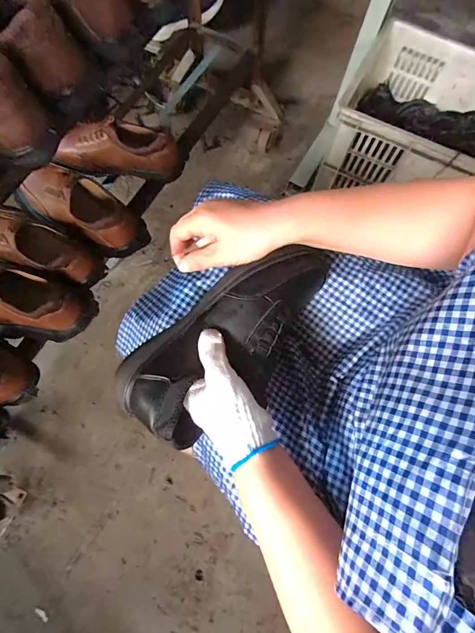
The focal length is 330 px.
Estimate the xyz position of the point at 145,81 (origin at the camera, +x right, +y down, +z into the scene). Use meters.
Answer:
(-0.307, -0.789, 1.120)

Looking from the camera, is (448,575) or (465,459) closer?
(448,575)

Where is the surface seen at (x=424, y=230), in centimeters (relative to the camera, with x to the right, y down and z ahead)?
(18.6, -8.6, 33.3)

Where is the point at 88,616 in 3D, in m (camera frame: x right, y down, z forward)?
(-0.330, 0.666, 0.741)

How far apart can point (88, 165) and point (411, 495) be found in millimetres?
779

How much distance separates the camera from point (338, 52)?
1.185 metres

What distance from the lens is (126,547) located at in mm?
767

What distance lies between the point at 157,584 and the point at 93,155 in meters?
0.941

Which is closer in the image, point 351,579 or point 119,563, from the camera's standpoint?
point 351,579

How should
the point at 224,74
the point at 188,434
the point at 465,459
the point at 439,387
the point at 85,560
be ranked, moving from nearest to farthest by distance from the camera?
1. the point at 465,459
2. the point at 439,387
3. the point at 188,434
4. the point at 85,560
5. the point at 224,74

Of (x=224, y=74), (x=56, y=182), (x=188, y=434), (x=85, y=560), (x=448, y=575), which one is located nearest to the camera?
(x=448, y=575)

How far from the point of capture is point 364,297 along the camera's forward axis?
43.7 centimetres

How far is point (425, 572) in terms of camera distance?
0.569ft

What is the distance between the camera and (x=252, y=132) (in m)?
1.065

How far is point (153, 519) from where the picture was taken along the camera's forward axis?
0.790 metres

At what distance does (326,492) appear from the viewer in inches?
14.22

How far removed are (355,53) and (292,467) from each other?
1.035 metres

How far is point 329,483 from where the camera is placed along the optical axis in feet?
1.186

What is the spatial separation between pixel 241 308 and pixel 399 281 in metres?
0.219

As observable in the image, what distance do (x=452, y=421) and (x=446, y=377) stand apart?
0.031 m

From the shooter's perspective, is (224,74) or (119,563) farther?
(224,74)

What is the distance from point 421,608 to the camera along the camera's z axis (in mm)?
169

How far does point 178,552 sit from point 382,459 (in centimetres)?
75.2
